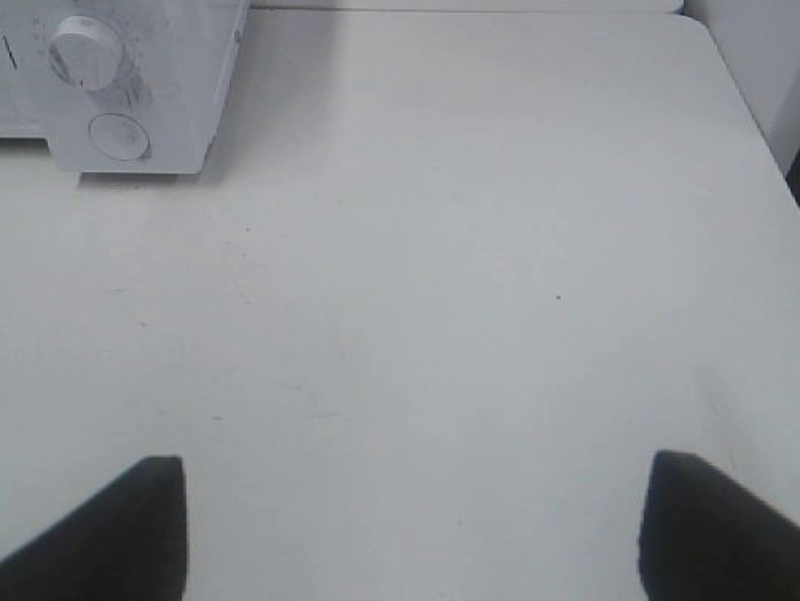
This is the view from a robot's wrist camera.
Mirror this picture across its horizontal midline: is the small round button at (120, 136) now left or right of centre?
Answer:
left
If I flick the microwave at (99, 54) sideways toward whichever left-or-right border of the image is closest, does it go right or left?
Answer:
left
